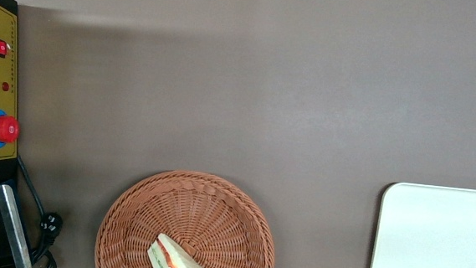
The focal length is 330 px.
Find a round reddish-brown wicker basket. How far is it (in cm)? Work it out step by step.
Pixel: (130, 212)
Endpoints: (94, 256), (273, 256)
Size in pixels = 273 − 94 = 179 px
True size ≈ 29.1 cm
Depth = focal length × true size ÷ size in pixels = 330 × 29.1 ÷ 179 = 53.6 cm
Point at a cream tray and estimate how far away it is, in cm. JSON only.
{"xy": [426, 255], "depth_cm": 58.4}
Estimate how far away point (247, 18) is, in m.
0.541
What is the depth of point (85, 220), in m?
0.575
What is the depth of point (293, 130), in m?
0.561
